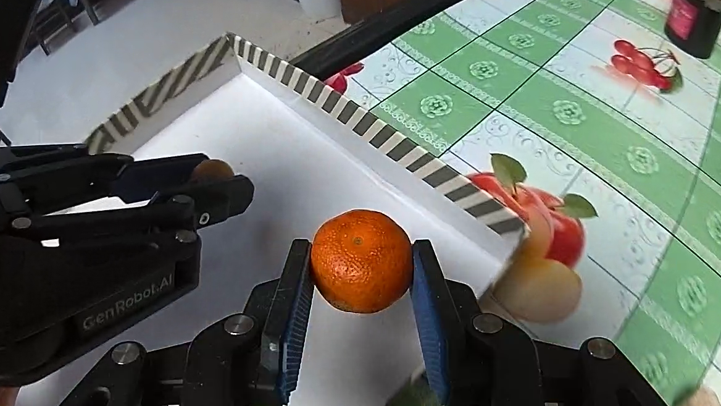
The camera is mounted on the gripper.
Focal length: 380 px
- the tan fruit seen at (534, 289) z distance from camera: 15.4 centimeters
- the large orange seen at (359, 253) grip opening: 3.0 centimeters
- distance between the large orange seen at (359, 253) and the tan fruit seen at (534, 289): 10.0 centimeters
